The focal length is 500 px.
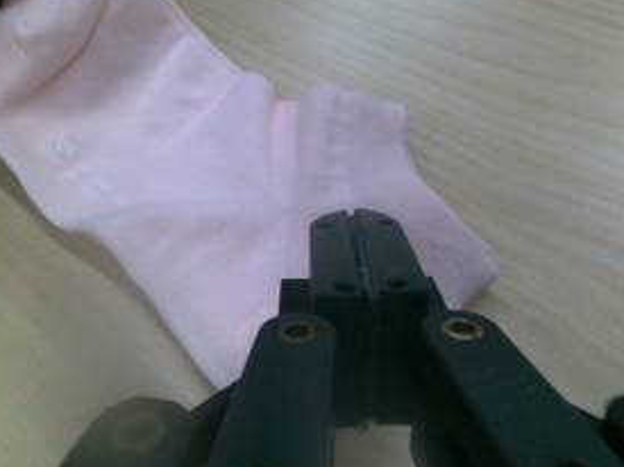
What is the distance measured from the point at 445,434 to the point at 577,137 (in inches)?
5.20

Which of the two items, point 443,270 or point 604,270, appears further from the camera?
point 604,270

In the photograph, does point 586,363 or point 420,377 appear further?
point 586,363

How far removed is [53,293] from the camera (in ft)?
0.444

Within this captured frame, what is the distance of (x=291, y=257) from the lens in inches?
4.12

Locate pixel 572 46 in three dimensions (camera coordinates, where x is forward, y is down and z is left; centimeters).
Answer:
(18.7, -7.2, -10.0)

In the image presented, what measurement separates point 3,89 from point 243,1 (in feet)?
0.357

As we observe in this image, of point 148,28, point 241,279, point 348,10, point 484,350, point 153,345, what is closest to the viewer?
point 484,350

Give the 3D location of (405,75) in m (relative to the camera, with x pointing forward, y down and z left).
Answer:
(0.181, -0.058, -0.034)

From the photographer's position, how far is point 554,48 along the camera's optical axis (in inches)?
7.32

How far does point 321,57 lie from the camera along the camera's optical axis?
0.189 meters

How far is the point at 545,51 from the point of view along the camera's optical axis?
0.186 m

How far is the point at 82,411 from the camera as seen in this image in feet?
0.382

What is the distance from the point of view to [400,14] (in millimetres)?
203

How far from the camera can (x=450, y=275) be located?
10.5cm

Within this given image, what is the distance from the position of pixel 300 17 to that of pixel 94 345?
15.3cm

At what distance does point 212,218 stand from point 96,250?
0.051m

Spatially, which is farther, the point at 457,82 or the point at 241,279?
the point at 457,82

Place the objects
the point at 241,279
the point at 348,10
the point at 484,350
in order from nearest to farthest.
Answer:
the point at 484,350 < the point at 241,279 < the point at 348,10

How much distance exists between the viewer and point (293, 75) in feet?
0.602

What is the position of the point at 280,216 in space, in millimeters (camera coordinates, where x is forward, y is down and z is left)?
(111, -4, 7)

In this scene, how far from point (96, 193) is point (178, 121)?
0.106 feet

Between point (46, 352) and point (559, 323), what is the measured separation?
0.426ft
